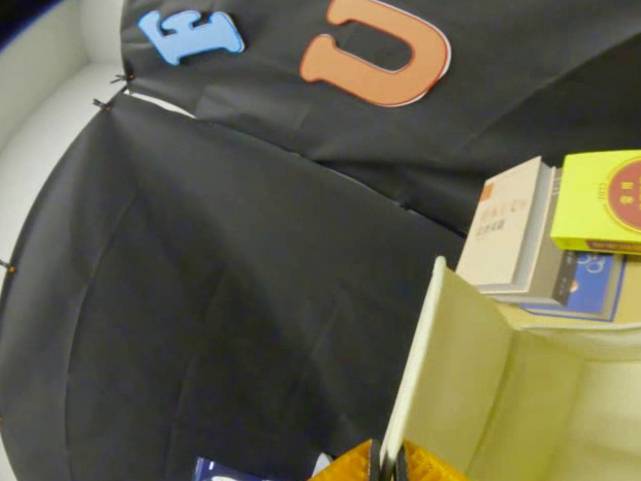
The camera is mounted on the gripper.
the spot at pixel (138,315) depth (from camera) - 80.9 centimeters
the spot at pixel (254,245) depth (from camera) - 87.7 centimeters
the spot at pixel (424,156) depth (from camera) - 76.2 centimeters
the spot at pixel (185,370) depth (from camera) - 78.7 centimeters
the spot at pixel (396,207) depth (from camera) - 92.1 centimeters
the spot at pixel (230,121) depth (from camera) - 92.5 centimeters
